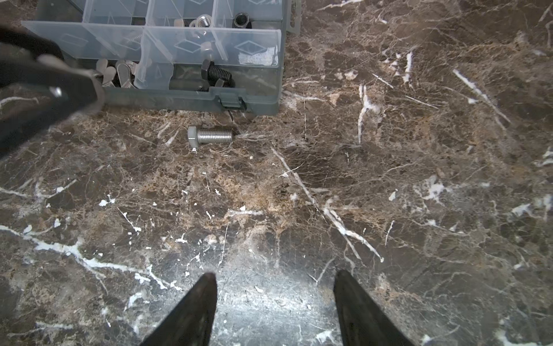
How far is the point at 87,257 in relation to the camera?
0.236 meters

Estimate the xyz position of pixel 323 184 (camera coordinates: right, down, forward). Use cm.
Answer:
(5.7, 1.4, 23.0)

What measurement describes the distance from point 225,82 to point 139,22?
0.165m

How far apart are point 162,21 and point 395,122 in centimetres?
30.0

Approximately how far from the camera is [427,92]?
9.35 inches

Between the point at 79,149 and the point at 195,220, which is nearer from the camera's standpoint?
the point at 195,220

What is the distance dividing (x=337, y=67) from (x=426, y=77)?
10.9cm

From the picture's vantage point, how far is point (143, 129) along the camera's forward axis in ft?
0.832

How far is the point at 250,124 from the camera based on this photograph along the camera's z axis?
0.806 ft

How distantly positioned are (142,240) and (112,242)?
37 mm

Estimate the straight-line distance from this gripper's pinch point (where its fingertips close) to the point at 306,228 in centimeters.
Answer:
13.5

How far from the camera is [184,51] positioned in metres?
0.235

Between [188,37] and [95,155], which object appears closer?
[188,37]

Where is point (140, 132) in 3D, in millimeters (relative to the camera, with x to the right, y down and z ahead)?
(-176, -48, 253)

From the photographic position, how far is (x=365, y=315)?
67 millimetres

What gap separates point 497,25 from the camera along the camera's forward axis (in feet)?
0.800

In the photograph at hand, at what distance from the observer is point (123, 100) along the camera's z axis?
9.24 inches

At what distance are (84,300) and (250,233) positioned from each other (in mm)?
211

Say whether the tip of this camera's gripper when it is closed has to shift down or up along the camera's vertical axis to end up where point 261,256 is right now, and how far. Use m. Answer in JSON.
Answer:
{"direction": "down", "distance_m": 0.040}

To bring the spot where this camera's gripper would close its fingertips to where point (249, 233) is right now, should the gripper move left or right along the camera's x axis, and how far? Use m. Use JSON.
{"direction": "left", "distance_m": 0.031}

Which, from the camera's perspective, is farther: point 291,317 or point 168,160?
point 168,160

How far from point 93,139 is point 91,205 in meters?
0.081

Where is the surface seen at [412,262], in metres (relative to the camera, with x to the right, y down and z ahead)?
(0.150, 0.093, 0.213)

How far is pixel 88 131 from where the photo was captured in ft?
0.847

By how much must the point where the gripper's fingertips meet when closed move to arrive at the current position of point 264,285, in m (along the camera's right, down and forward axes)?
(-0.013, 0.069, 0.124)
